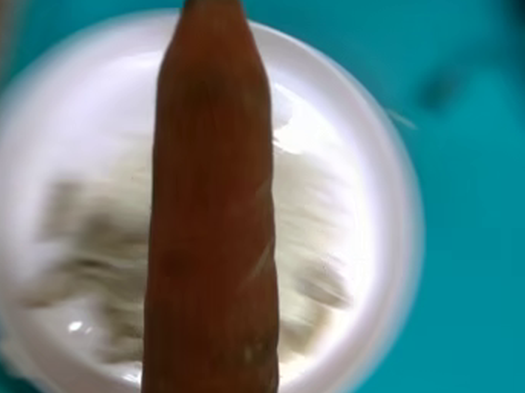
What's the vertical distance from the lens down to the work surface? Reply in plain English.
The camera is at 22.4 centimetres.
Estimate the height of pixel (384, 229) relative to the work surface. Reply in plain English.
It's 2.2 centimetres up.
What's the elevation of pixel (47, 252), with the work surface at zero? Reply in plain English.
It's 1.7 centimetres up.
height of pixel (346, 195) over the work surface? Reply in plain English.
It's 1.5 centimetres up.
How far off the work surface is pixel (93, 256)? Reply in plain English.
Its height is 2.1 centimetres.
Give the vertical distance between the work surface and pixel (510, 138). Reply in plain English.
Its height is 0.0 centimetres.
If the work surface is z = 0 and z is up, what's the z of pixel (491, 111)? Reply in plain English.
Its height is 0.0 centimetres.
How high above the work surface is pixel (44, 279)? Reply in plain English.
Its height is 1.8 centimetres.
